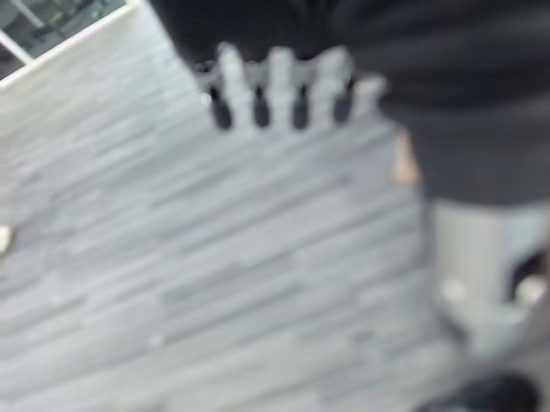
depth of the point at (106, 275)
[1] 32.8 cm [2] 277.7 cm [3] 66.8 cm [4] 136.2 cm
[3]
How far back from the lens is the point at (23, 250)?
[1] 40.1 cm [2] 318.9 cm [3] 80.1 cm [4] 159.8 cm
[3]
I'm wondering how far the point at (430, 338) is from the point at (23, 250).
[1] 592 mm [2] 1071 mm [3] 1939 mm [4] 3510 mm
[2]
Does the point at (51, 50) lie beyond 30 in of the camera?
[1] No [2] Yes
[2]
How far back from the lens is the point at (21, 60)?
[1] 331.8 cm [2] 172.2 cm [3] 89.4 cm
[2]
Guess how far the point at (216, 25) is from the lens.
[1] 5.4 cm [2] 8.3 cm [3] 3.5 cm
[2]
